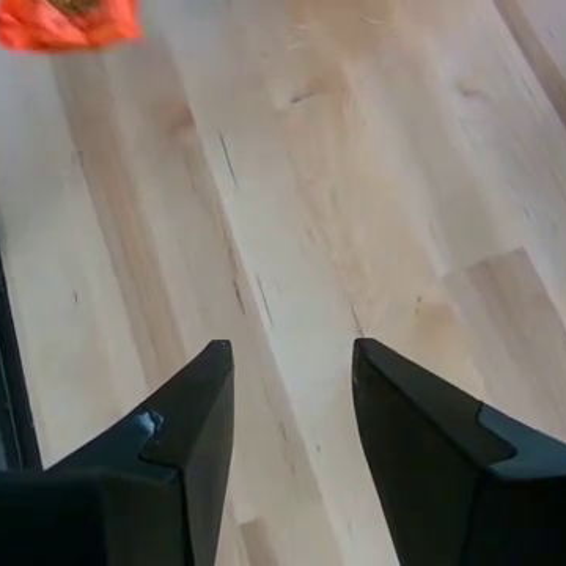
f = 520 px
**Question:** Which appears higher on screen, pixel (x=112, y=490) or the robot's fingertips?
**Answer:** the robot's fingertips

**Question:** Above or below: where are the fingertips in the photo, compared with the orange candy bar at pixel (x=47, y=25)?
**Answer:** below

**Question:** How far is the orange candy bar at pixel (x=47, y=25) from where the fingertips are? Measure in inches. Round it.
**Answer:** 9 in

